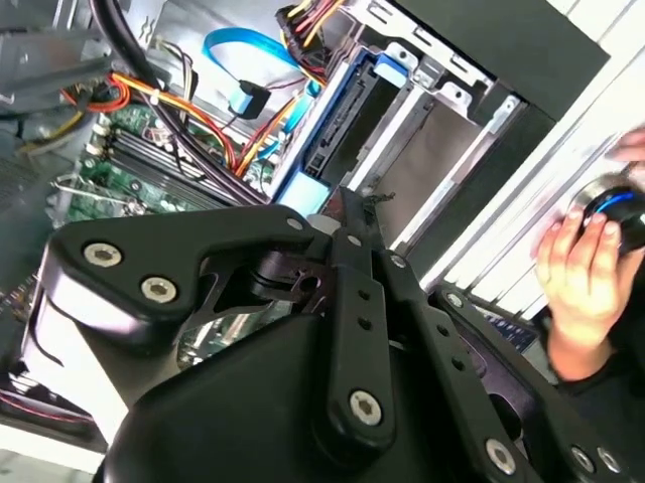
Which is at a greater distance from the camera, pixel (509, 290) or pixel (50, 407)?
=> Pixel (509, 290).
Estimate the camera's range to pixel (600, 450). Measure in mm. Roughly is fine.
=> 84 millimeters.
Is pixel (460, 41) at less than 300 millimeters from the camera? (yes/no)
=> Yes.
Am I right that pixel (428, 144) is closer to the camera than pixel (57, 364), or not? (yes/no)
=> No.
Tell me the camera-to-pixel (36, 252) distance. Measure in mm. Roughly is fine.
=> 388 millimeters.
